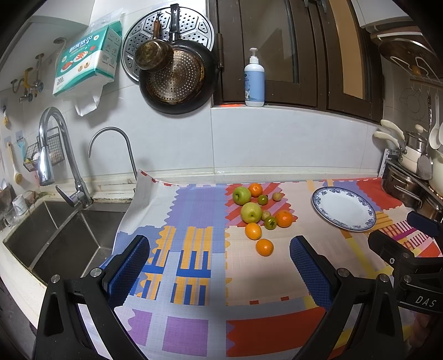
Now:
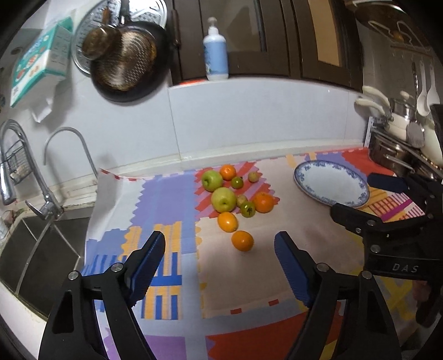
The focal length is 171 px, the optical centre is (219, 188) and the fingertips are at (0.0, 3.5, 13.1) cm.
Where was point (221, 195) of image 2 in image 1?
[251, 208]
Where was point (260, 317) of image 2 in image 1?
[273, 309]
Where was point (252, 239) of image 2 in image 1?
[273, 246]
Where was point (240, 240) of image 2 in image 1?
[263, 246]
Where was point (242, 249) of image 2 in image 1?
[263, 254]
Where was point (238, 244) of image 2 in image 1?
[261, 249]
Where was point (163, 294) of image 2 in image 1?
[193, 284]
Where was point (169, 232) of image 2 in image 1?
[201, 234]
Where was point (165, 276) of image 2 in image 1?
[196, 269]
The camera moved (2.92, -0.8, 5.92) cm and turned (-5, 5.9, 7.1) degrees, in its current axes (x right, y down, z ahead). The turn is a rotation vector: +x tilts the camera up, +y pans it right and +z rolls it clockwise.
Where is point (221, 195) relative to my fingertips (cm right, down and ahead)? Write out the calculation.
Match in image 1: (251, 208)
Lens distortion: small
With the camera's turn undone = (251, 208) rotated by (5, -5.9, -7.1) degrees = (234, 190)
Disparity in x = 234 − 221 = 13 px
Pixels from centre = 234 − 219 = 15 px
Depth = (focal length × move right − pixels from centre × move ahead) / disparity = (171 × 2.92 − 15 × 5.92) / 13 = (499.32 − 88.8) / 13 = 410.52 / 13 = 31.6 cm
Right of the camera = (x − centre x) × depth / focal length = (221 − 219) × 31.6 / 171 = 0.4 cm
Down from the camera = (y − centre y) × depth / focal length = (195 − 188) × 31.6 / 171 = 1.3 cm
Offset = (right, down, depth) − fingertips = (0.4, 1.3, 31.6) − (0.0, 3.5, 13.1) = (0.4, -2.2, 18.5) cm
Between the fingers? no
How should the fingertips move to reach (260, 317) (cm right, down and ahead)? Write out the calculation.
Match in image 1: (273, 309)
Lens distortion: too large to triangulate
Estimated depth ≈ 16.4 cm
Right of the camera ≈ 5.1 cm
Down from the camera ≈ 16.1 cm
Offset = (right, down, depth) − fingertips = (5.1, 16.1, 16.4) − (0.0, 3.5, 13.1) = (5.1, 12.6, 3.3) cm
Between the fingers? no
